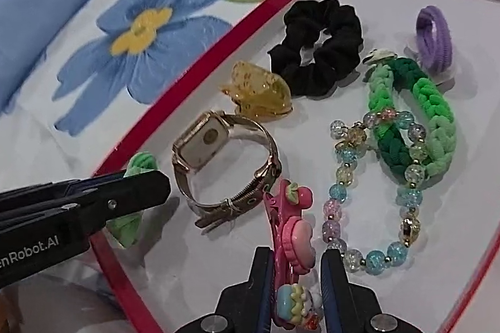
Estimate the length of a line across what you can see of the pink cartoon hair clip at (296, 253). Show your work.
Real size ≈ 1.4 cm
Endpoints: (274, 255), (314, 253)
Size in pixels = √((314 - 274)² + (255 - 253)²) = 40 px
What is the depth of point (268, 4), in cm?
24.8
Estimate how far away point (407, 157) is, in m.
0.142
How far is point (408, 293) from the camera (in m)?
0.120
